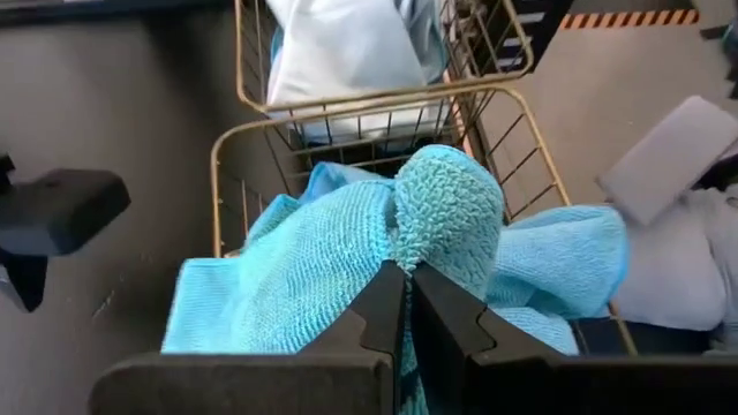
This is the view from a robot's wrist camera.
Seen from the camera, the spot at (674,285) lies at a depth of 21.4in.
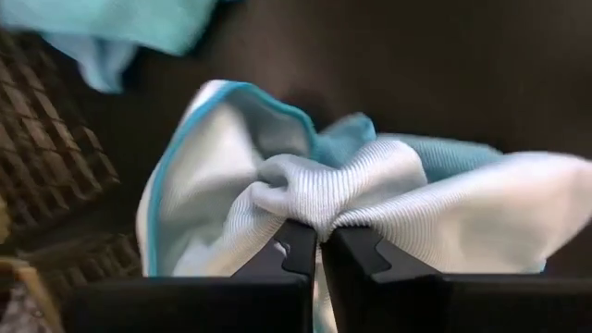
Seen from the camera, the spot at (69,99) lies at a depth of 11.8in.
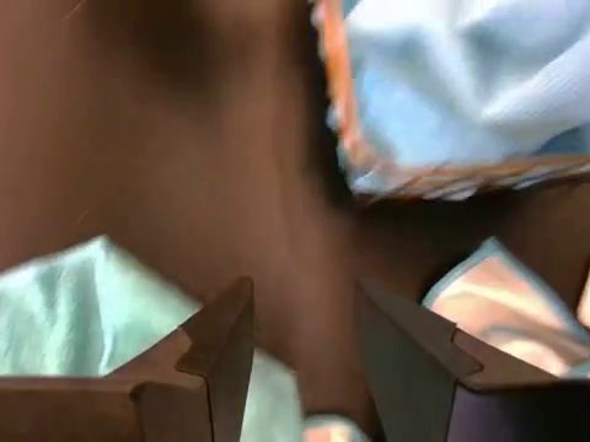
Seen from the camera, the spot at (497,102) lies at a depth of 6.0in.
